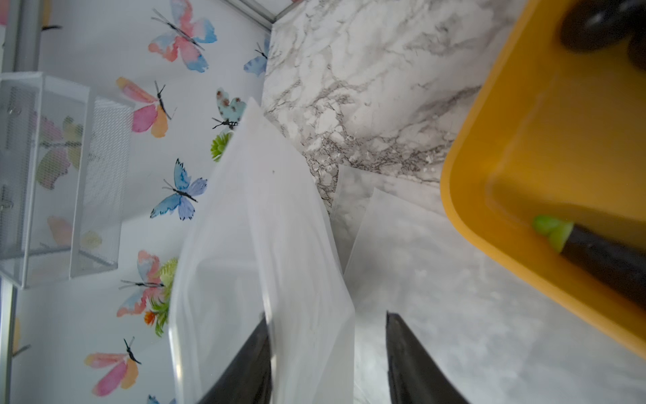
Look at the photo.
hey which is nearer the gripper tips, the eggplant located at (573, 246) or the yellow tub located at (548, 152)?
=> eggplant
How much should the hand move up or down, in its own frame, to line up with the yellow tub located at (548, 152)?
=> 1.4 inches up
